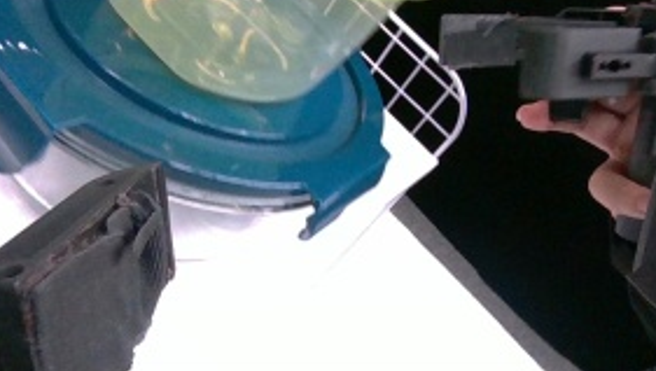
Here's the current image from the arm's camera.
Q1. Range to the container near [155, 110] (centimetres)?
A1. 14.9 cm

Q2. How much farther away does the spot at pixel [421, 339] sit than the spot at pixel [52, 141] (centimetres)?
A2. 37.9 cm

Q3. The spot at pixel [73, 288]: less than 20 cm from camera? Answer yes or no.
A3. Yes

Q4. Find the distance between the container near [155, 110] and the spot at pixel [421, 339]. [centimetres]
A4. 42.6 cm

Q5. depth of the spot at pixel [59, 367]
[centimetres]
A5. 6.3 cm

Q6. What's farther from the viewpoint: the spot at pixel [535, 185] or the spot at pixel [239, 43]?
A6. The spot at pixel [535, 185]

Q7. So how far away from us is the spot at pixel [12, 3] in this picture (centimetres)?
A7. 14.6 cm

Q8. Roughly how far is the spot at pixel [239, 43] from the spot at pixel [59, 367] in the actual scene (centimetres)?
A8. 10.5 cm

